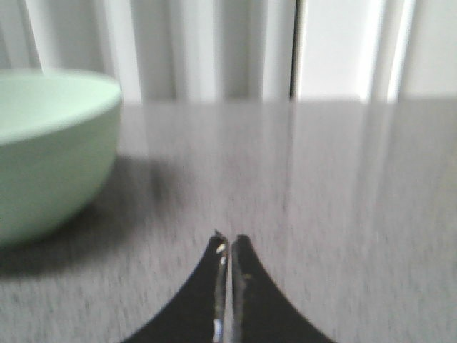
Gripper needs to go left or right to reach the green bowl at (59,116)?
That's left.
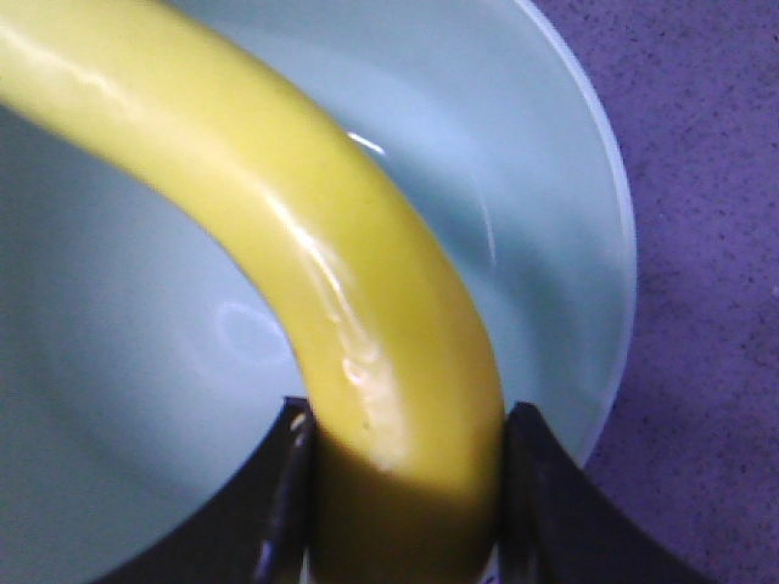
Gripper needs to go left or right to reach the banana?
That's left.
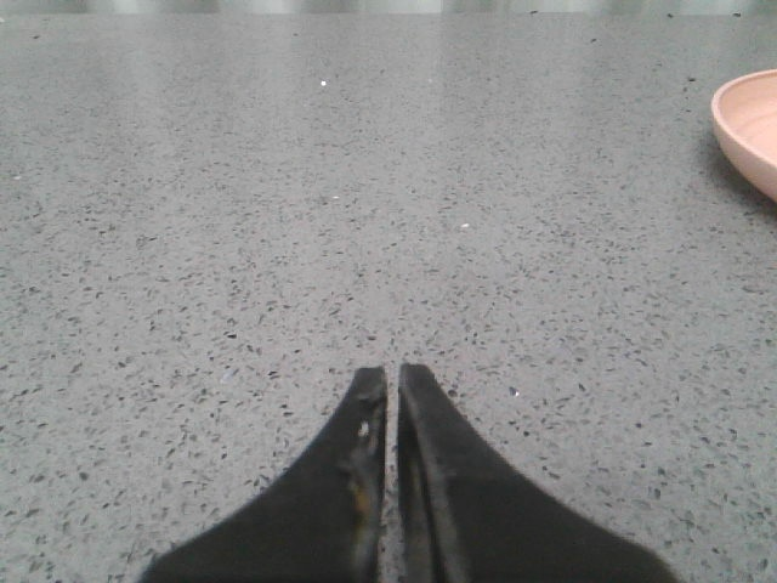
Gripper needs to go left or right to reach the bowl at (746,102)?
That's right.
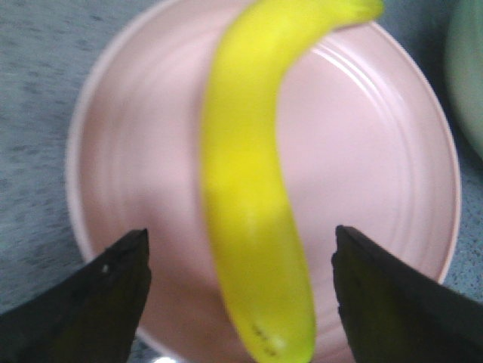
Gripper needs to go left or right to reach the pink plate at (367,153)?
That's right.
